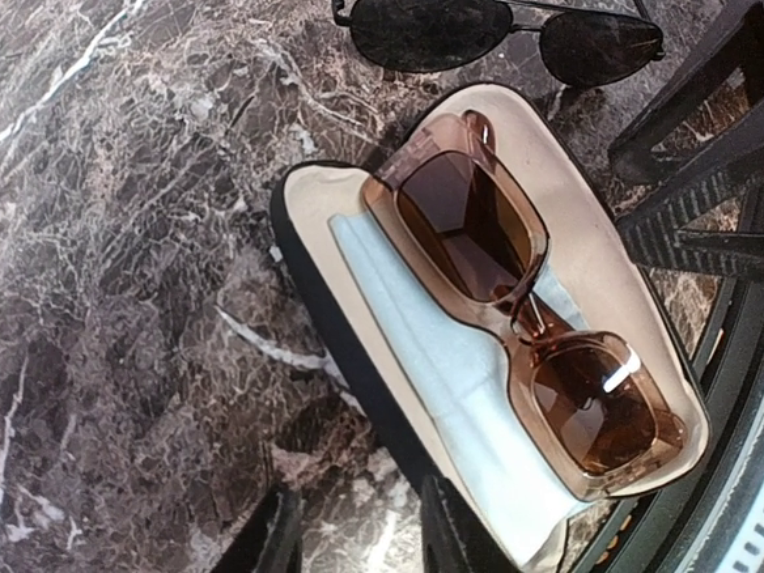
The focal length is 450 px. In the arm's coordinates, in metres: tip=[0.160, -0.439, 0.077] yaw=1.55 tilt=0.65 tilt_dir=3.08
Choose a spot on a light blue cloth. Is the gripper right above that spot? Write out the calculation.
Light blue cloth: pixel (454, 364)
Going straight down, the gripper lands at: (355, 449)
Error right in the image ≈ 0.031 m
Error up in the image ≈ 0.031 m
Image right, in the arm's axes = (cos(yaw), sin(yaw)) = (cos(1.55), sin(1.55)) = (0.021, 1.000)
Image up, in the arm's axes = (-sin(yaw), cos(yaw)) = (-1.000, 0.021)
Move = error right × image right + error up × image up = 0.031 × (0.021, 1.000) + 0.031 × (-1.000, 0.021) = (-0.030, 0.032) m
New position = tip + move = (0.160, -0.439) + (-0.030, 0.032) = (0.130, -0.407) m
Length of the move = √((-0.030)² + 0.032²) = 0.044 m
Lined up (within 0.02 m)? 0.044 ≥ 0.02, so no
